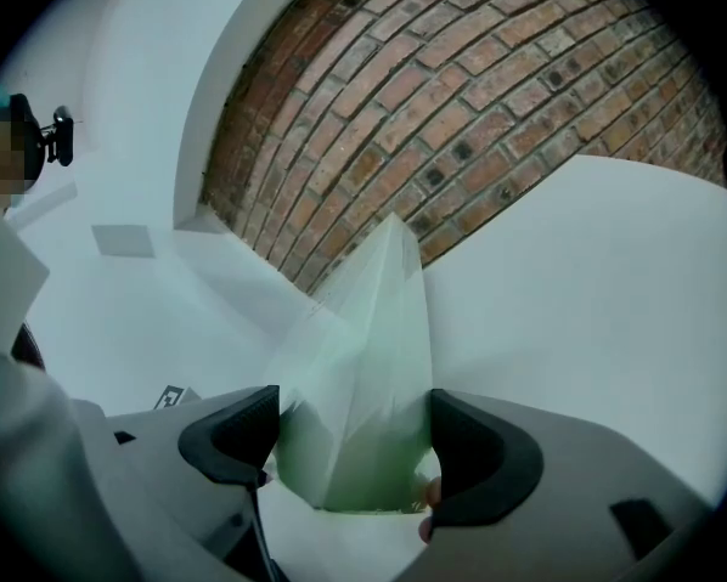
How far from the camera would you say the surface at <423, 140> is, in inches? 11.4 in
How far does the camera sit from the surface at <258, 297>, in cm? 51.8 cm
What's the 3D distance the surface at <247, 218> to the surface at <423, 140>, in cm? 51.5 cm
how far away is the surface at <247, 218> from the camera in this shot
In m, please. 0.488 m
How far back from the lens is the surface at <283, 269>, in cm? 56.3 cm
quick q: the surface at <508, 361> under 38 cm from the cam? Yep
